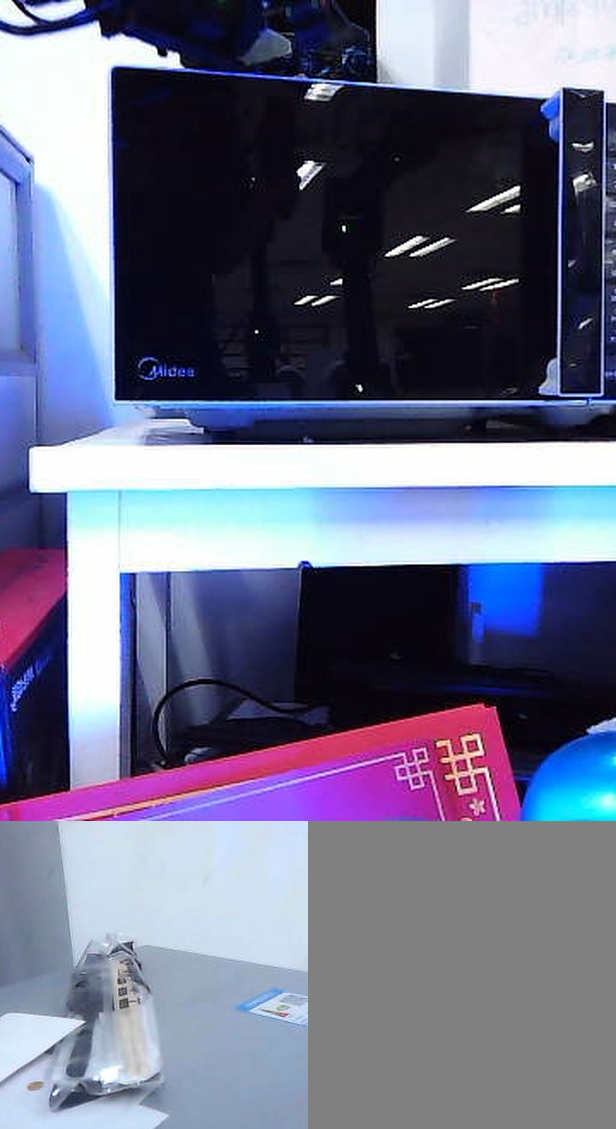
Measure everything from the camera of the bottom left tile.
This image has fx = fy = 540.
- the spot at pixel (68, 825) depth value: 0.515 m
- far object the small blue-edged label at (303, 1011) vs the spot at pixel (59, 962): the spot at pixel (59, 962)
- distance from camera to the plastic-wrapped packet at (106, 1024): 0.278 m
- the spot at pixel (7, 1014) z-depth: 0.306 m
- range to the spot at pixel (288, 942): 0.800 m
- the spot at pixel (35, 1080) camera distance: 0.240 m
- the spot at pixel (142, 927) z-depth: 0.599 m
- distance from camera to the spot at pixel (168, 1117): 0.212 m
